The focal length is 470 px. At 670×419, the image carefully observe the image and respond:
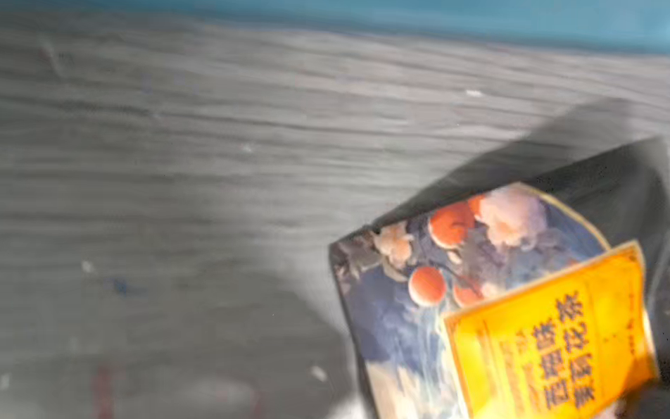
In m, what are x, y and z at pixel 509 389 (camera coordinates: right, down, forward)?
(0.037, 0.035, 0.096)

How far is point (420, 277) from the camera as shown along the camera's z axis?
0.095 meters

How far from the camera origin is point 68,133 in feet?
0.264

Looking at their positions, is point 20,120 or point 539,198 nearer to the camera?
point 20,120

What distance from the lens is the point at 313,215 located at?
0.097m

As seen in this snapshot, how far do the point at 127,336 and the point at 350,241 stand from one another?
1.73 inches

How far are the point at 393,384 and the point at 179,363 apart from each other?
0.042m

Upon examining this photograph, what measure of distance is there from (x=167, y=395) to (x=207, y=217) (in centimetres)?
3.3

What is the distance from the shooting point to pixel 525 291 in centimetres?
9.7

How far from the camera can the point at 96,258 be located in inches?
3.33

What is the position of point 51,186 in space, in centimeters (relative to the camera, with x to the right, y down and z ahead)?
(-4.5, -0.3, 8.1)

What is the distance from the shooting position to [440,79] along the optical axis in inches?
4.03

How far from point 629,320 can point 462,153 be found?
5.2 centimetres

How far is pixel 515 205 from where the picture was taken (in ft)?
0.325

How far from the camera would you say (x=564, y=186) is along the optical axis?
0.102 m

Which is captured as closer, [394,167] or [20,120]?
[20,120]

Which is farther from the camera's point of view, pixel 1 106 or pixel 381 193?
pixel 381 193

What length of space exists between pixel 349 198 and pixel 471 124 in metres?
0.034

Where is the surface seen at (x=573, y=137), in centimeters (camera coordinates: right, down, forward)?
(6.3, -1.8, 11.8)

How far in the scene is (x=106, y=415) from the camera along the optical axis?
89mm

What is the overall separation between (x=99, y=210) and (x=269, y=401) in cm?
4.8
